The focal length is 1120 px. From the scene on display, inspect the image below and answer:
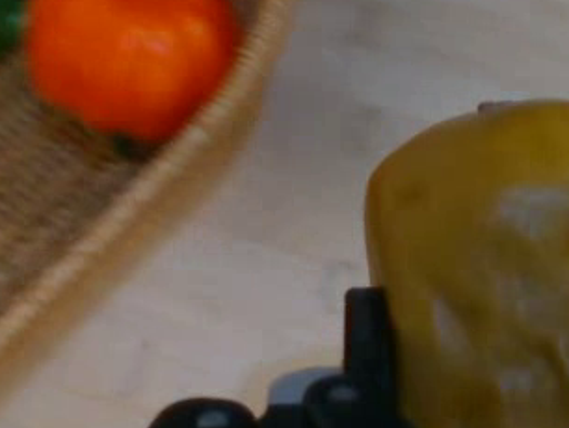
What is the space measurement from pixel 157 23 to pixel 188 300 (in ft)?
0.358

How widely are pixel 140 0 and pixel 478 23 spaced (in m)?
0.149

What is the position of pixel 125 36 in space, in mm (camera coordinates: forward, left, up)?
(391, 55, 62)

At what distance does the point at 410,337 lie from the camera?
0.538 ft

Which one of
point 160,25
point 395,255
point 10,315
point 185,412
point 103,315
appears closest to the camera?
point 185,412

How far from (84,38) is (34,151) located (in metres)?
0.079

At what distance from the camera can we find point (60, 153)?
0.454 metres

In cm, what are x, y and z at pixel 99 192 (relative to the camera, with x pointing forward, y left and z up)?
(44.5, 7.3, 0.9)

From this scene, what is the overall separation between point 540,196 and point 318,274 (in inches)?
10.98

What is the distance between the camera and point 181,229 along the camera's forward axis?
44.6 cm

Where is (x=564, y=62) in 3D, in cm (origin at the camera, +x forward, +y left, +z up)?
(45.7, -11.5, 6.2)

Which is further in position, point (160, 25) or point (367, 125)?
point (367, 125)

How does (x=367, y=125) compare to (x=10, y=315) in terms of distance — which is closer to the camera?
(x=10, y=315)

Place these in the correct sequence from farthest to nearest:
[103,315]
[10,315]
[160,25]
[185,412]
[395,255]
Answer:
[103,315] → [160,25] → [10,315] → [395,255] → [185,412]

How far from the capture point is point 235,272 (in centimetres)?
43.9

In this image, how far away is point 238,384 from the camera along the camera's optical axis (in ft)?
1.391

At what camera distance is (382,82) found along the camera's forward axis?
1.512 ft

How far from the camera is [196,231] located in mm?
446

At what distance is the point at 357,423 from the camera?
0.417 ft

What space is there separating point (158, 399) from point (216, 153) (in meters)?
0.098

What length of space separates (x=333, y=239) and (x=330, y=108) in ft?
0.185

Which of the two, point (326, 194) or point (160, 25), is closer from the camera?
point (160, 25)

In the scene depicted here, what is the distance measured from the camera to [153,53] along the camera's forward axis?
0.392m
